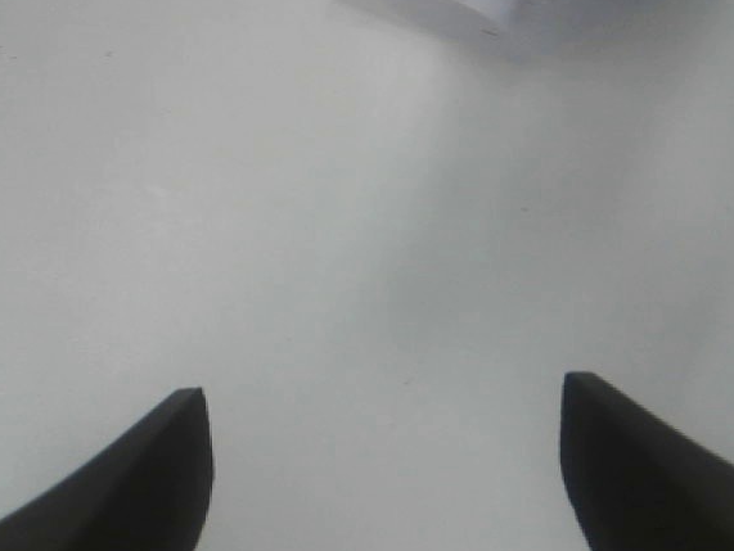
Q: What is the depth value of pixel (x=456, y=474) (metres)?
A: 0.311 m.
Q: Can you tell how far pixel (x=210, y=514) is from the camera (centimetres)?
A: 30.9 cm.
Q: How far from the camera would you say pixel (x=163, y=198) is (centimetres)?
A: 28.4 cm.
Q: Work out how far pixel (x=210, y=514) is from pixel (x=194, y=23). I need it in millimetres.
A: 222 mm.
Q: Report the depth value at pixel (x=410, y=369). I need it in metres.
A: 0.302 m.
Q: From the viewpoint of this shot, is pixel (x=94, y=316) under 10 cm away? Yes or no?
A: No.
